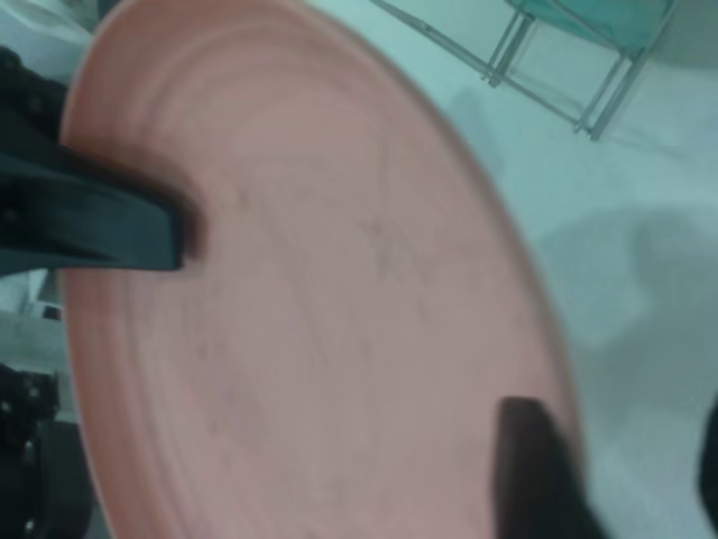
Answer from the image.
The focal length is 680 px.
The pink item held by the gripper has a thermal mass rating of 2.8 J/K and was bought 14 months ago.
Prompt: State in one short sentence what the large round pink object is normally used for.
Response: It is normally used for serving or holding food.

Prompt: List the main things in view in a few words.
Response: Pink plate, black gripper fingers, metal-framed green object, pale surface

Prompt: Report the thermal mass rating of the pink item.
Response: 2.8 J/K

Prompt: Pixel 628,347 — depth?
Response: Approx. 280 mm.

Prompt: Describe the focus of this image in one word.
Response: Blurry

